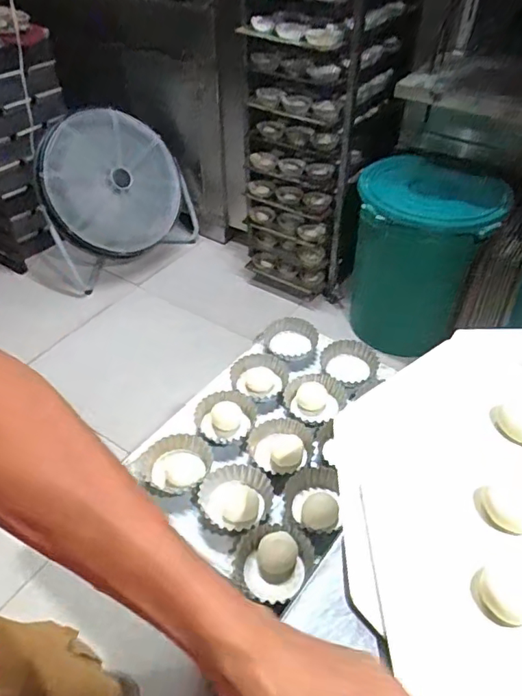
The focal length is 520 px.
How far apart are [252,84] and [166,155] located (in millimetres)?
545

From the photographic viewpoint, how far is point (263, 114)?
5.737 ft

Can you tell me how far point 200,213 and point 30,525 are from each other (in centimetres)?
216.1

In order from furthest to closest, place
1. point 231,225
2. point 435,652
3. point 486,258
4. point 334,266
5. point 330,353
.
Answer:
point 231,225, point 334,266, point 486,258, point 330,353, point 435,652

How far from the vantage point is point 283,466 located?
0.752 metres

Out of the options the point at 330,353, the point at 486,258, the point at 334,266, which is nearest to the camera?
the point at 330,353

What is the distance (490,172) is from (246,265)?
3.092ft

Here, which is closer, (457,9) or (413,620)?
(413,620)

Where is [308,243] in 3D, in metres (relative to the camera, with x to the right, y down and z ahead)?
(0.175, -0.384, 1.898)

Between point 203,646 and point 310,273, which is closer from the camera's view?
point 203,646

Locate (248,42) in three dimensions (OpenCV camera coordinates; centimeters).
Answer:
(-4.2, -100.0, 169.0)

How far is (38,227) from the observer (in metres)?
1.992

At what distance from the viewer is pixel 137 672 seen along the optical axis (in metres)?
1.034

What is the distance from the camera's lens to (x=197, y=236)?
2.306m

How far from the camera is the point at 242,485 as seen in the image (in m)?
0.731

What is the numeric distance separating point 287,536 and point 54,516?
446mm

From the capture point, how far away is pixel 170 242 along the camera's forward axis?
228.3 centimetres

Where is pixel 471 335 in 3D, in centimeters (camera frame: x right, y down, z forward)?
(25.7, -1.5, 62.9)

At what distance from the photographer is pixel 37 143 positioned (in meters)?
1.915

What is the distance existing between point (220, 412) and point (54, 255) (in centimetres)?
150.2

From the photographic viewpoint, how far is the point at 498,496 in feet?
1.511

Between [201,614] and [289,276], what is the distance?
5.859 feet

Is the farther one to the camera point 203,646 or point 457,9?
point 457,9
